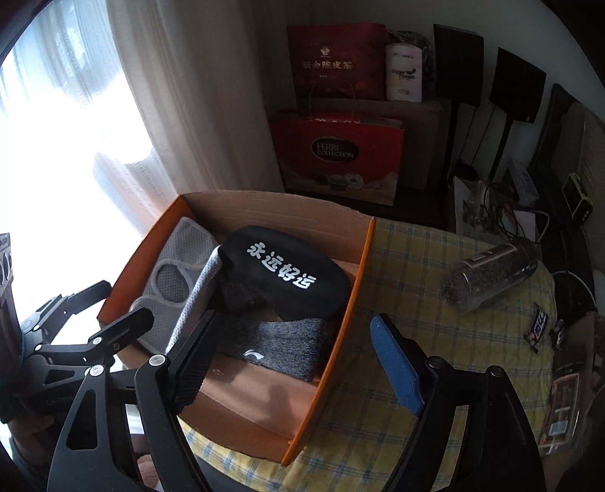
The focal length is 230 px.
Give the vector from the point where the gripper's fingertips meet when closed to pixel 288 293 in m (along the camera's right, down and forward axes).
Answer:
(-0.010, 0.007, 0.108)

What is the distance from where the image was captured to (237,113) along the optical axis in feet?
1.24

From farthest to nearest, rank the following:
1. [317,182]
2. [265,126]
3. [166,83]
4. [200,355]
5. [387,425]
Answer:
[317,182] > [265,126] > [166,83] > [387,425] > [200,355]

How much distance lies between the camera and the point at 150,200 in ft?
1.09

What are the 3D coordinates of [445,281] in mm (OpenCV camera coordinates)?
(192, 39, 254)

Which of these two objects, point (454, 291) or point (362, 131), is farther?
point (362, 131)

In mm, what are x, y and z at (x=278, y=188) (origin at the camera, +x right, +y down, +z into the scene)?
(-44, -149, 538)

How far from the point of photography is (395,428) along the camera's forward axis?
178 millimetres

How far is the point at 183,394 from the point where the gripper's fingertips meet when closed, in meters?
0.08

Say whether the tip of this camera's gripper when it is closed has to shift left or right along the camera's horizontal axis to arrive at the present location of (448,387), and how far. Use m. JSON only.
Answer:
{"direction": "right", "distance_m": 0.049}

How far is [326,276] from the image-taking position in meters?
0.25

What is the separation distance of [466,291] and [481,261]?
4.5 cm

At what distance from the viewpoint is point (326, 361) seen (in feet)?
0.54

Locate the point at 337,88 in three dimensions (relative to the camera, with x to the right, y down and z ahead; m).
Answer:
(0.099, -0.393, 0.456)

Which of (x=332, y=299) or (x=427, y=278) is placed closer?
(x=332, y=299)

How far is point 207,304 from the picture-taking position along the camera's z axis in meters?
0.27

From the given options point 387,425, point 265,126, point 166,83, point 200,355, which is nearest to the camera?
point 200,355

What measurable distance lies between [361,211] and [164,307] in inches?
20.34

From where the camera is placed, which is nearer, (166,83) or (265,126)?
(166,83)

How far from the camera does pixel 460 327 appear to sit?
0.746ft

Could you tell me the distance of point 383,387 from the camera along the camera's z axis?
0.21 m

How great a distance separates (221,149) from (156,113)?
0.621 feet

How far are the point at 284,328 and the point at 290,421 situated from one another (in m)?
0.11

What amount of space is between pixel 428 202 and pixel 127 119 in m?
0.72

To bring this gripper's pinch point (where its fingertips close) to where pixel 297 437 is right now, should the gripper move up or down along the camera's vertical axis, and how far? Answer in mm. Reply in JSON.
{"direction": "down", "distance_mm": 89}

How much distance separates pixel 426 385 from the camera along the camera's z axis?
0.06m

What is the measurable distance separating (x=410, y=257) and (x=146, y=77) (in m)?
0.43
